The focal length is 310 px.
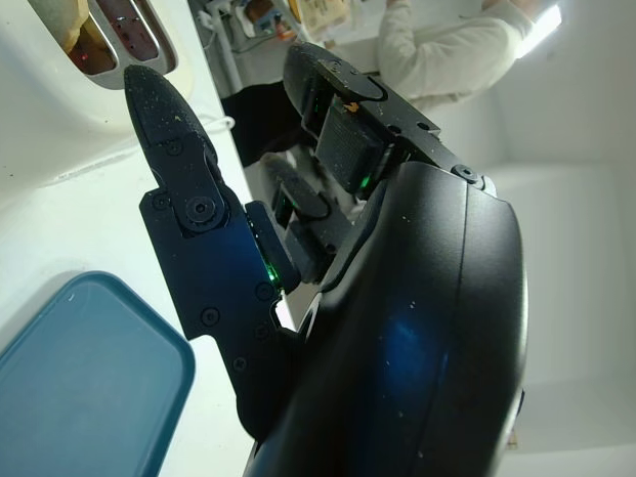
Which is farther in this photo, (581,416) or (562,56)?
(581,416)

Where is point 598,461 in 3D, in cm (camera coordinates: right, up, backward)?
(245.3, -194.7, -266.7)

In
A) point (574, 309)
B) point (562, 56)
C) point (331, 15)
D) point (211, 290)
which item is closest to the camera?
point (211, 290)

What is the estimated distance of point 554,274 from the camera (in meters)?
2.85

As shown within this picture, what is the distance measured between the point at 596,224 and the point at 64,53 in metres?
3.56

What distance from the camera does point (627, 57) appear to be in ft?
7.46

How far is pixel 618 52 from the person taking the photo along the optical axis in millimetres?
2295

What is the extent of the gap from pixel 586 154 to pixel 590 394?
2.19 m

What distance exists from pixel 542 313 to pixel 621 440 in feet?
4.02

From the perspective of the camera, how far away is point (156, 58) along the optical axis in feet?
0.56

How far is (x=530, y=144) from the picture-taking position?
2.76 meters

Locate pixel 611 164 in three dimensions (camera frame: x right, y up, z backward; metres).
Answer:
(2.416, 0.611, -2.544)

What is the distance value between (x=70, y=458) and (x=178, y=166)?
0.852 feet

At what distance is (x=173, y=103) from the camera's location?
0.276ft

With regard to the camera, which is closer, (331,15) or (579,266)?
(331,15)

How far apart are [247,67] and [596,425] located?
429.4 centimetres

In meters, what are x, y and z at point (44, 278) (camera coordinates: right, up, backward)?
(-0.205, -0.030, -0.221)

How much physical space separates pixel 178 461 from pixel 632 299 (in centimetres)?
370.0

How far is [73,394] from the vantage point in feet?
0.72

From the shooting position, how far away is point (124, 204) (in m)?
0.30

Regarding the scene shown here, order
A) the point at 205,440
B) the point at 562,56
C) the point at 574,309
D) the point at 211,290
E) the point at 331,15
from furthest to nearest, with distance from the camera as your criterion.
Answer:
the point at 574,309 → the point at 562,56 → the point at 331,15 → the point at 205,440 → the point at 211,290

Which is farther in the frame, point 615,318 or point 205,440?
point 615,318

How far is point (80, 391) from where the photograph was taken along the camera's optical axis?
0.23 metres
